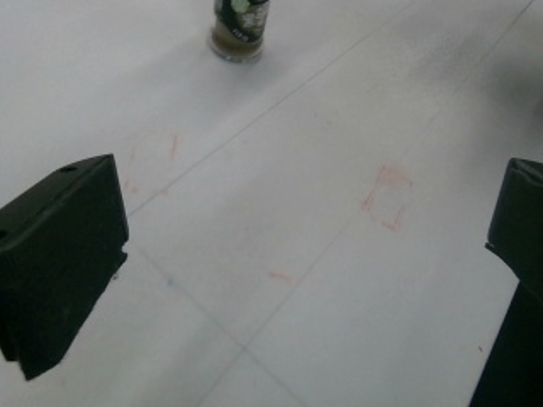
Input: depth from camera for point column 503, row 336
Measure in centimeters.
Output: ~20.9 cm
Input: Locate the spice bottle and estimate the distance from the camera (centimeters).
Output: column 238, row 27, 25.1 cm
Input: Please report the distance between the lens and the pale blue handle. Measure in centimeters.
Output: Can't see any pale blue handle
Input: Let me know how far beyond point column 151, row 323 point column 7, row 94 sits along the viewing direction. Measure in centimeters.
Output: ~4.6 cm
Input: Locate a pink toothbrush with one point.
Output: Pink toothbrush not visible
